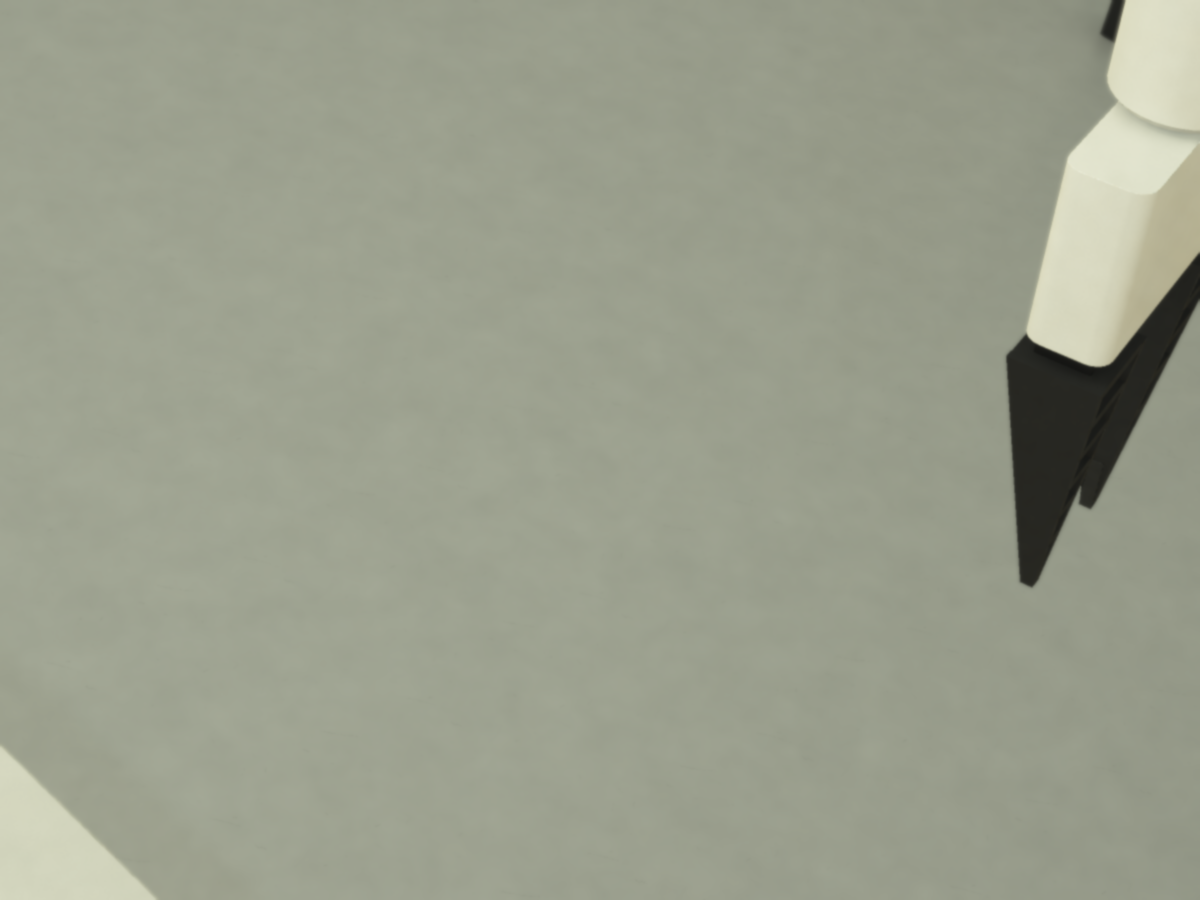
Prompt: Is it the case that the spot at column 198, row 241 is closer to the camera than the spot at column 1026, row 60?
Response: Yes

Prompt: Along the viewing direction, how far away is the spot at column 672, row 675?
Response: The depth is 7.8 feet.

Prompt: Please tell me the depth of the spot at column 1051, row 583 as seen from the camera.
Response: Approximately 8.5 feet.

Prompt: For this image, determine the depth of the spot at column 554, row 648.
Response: Approximately 7.8 feet.

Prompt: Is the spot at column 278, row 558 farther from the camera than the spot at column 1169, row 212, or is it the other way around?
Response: My answer is the spot at column 278, row 558.

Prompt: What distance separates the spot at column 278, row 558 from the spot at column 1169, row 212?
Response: Somewhere around 6.0 feet.

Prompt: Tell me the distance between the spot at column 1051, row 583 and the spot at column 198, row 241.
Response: Best guess: 3.5 feet.

